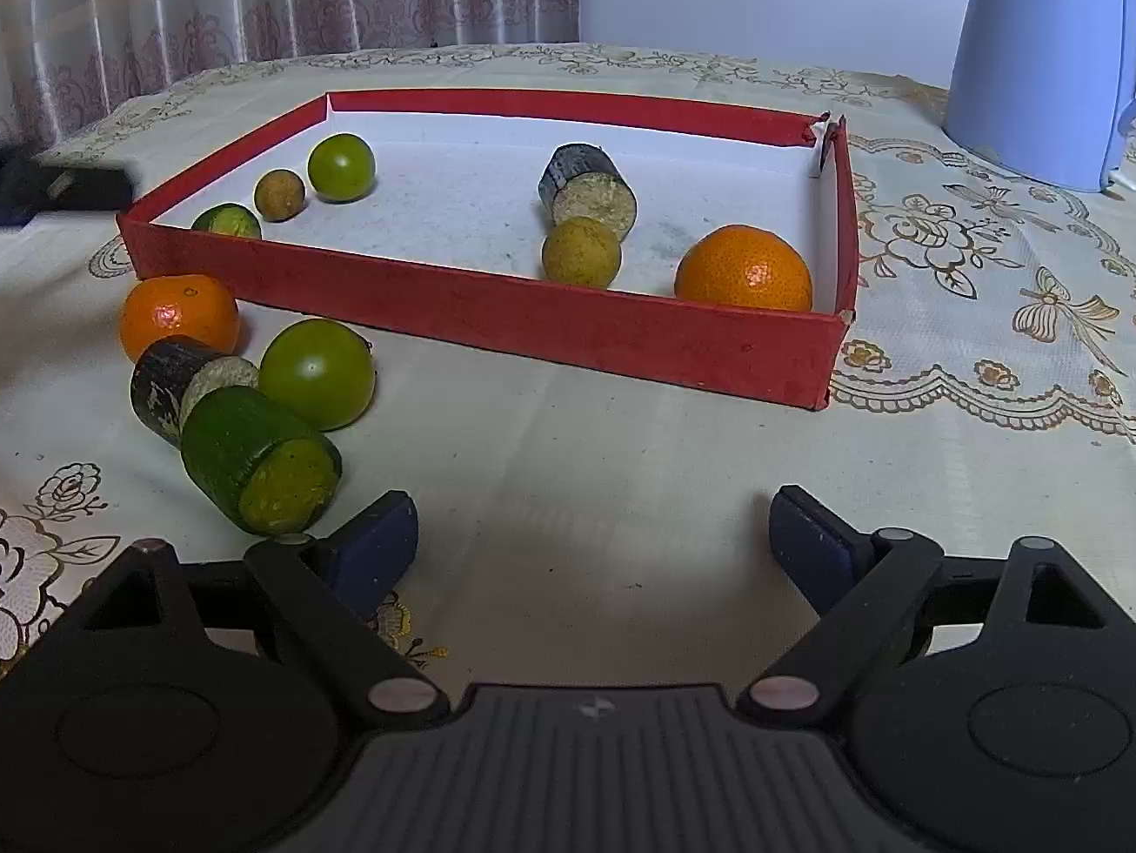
In camera terms, the target is the orange at (742, 265): what left/right, up/down and forward/back move should the green round fruit at (317, 367) make to get there? Give it in inches. Round it.
5 inches right, 1 inch up, 1 inch forward
Looking at the picture, would you say the red tray at (771, 355) is left or right of the green round fruit at (317, 367)?
Right
